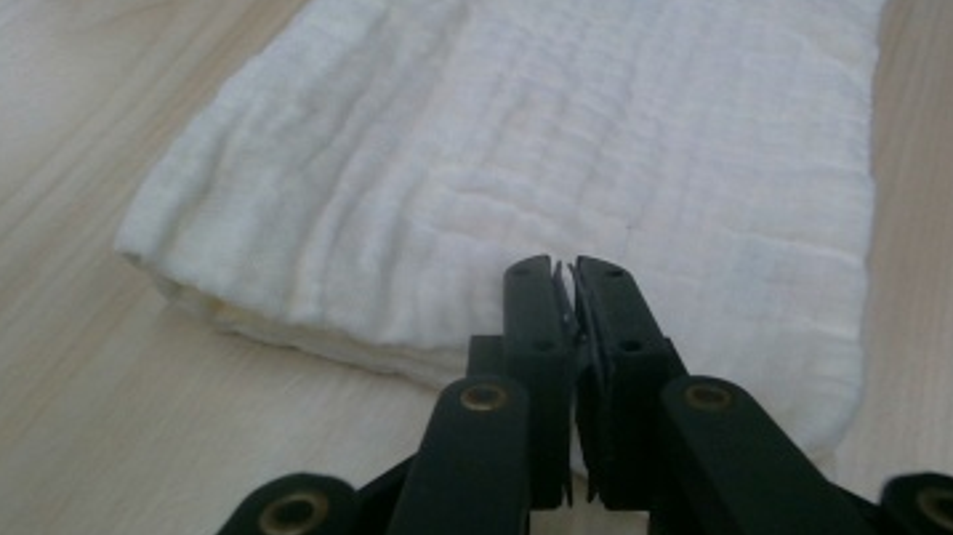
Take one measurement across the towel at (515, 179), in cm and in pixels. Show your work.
Physical size: about 15.5 cm
Endpoints: (167, 154), (871, 205)
Size in the image = sqrt((871 - 167)^2 + (205 - 154)^2) = 706 px
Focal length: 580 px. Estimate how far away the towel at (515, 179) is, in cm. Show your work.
Distance from the camera = focal length * physical size / size in the image = 580 * 15.5 / 706 = 12.7 cm
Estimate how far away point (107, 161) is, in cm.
12.5
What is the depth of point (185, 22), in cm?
14.5
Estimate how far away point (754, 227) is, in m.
0.132
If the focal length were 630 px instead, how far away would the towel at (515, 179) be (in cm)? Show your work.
Distance from the camera = focal length * physical size / size in the image = 630 * 15.5 / 706 = 13.8 cm
